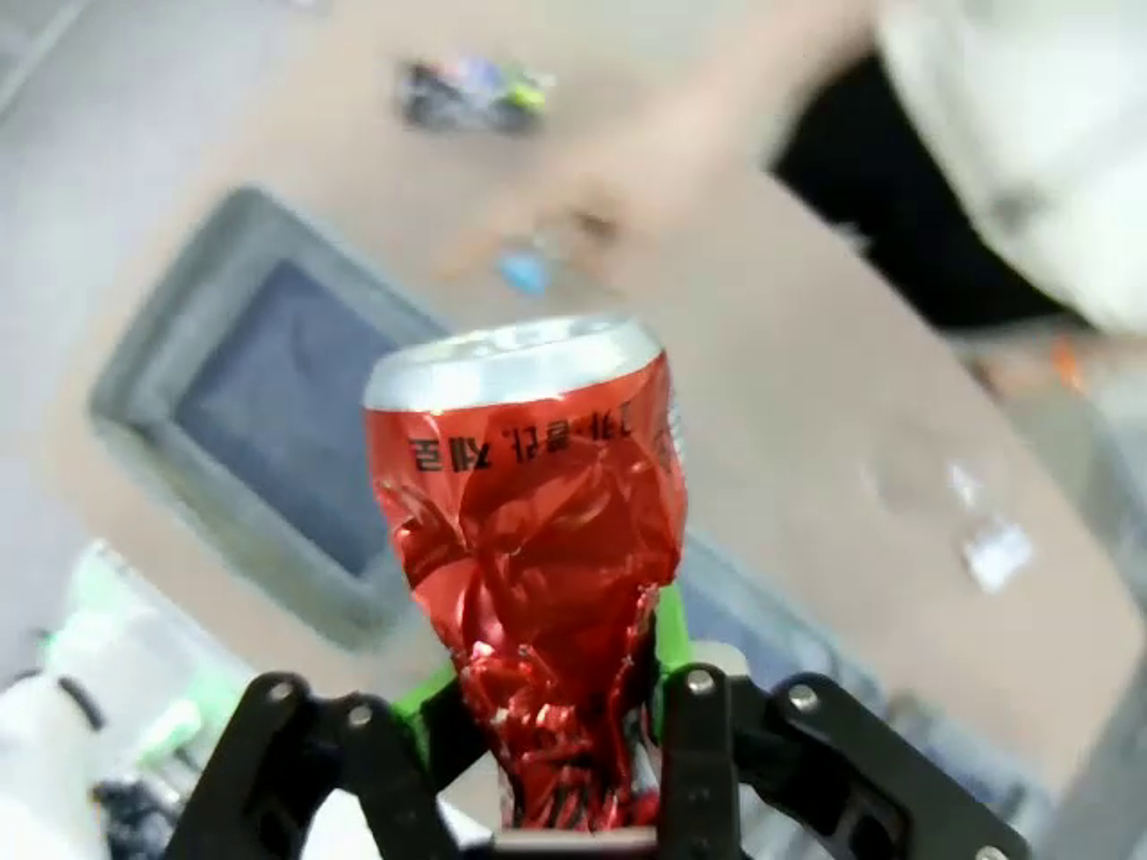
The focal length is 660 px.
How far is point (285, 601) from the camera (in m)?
0.41
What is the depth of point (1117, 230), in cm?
35.0
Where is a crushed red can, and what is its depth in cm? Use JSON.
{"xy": [527, 479], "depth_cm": 9.3}
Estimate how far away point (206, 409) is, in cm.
46.4
